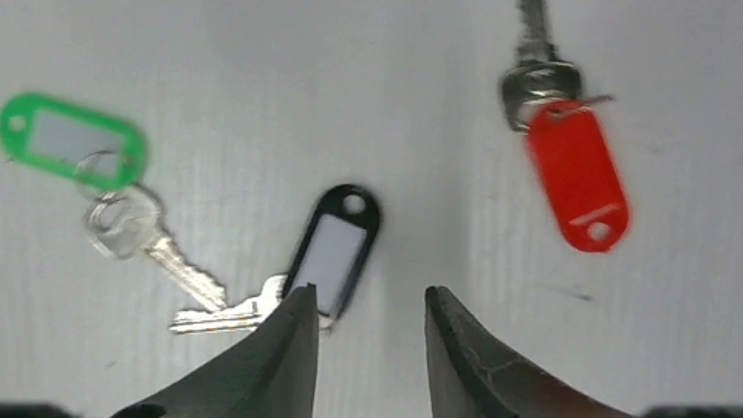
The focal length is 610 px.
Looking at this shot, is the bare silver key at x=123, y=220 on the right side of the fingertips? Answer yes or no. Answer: No
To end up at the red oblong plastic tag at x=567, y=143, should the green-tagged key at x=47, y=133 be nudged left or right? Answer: Right
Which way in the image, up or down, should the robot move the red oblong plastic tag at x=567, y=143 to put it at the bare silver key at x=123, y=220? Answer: Down
